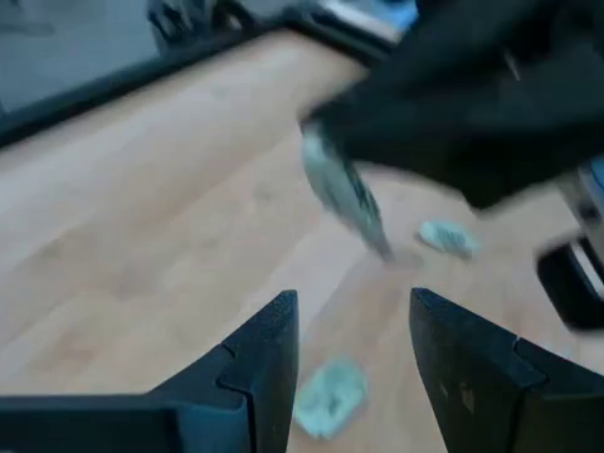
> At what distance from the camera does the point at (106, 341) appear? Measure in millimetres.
Approx. 252 mm
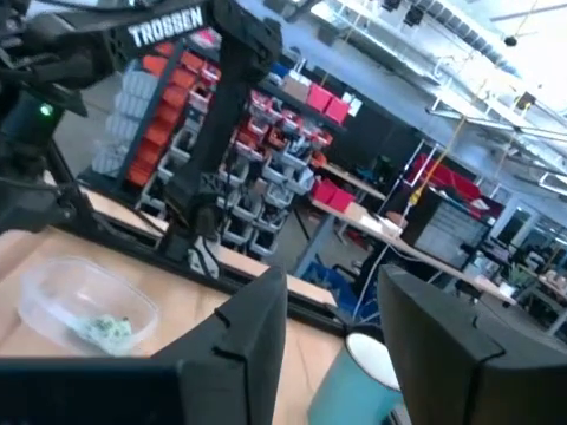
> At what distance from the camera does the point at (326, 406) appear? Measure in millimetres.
Approx. 465 mm
